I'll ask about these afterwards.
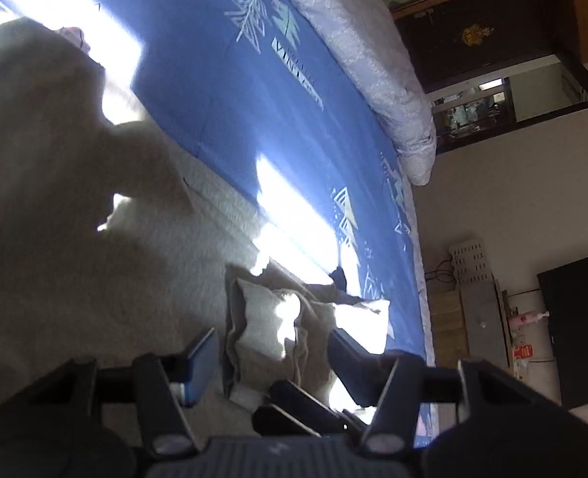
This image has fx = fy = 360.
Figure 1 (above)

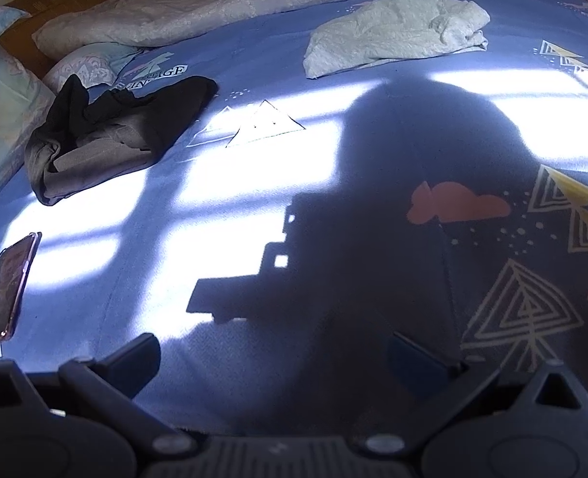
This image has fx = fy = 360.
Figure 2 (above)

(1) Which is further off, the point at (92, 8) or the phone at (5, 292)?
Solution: point at (92, 8)
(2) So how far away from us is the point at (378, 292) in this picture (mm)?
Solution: 211
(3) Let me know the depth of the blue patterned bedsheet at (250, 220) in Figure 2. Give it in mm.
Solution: 288
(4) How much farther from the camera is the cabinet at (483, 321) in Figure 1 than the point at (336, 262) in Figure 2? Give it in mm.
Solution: 1024
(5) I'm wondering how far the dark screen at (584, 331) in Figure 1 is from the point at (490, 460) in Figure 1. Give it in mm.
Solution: 1746
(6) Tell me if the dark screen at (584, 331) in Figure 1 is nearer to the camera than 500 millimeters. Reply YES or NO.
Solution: NO.
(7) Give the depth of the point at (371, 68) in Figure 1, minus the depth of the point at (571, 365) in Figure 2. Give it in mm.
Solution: 711
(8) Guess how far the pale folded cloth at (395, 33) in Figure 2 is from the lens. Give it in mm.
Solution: 439
